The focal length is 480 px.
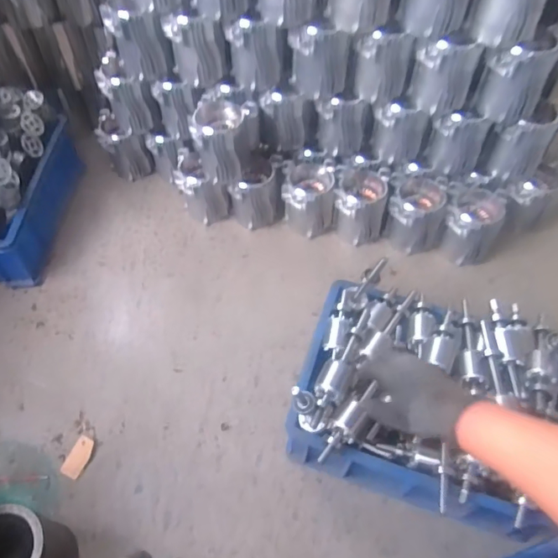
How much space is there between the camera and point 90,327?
0.976 m

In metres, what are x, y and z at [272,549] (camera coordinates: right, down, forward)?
(-0.011, 0.415, 0.739)

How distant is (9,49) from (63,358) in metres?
0.737

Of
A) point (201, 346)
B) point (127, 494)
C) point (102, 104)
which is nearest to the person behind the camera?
point (127, 494)

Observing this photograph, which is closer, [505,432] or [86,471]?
[505,432]

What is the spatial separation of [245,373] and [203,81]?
0.584 metres

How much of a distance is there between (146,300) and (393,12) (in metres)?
0.711

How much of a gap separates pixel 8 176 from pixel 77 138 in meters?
0.409

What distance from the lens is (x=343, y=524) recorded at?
2.489 ft

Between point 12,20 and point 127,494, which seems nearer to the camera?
point 127,494

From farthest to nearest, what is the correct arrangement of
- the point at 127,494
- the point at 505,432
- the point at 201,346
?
1. the point at 201,346
2. the point at 127,494
3. the point at 505,432

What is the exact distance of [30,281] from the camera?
0.998 metres

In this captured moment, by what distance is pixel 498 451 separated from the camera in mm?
468

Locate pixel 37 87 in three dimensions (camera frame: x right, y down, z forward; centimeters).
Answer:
(-60.3, -47.7, 118.7)

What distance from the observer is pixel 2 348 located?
94.0cm

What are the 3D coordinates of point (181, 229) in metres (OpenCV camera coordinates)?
(-0.229, -0.116, 1.128)

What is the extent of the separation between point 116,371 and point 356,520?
1.653ft

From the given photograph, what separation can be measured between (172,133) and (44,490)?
2.480ft

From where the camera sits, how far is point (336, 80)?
917 mm

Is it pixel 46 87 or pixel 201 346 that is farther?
pixel 46 87

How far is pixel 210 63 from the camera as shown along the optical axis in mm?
937

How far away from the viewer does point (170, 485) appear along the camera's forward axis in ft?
2.601

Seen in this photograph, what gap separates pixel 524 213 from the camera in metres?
1.048
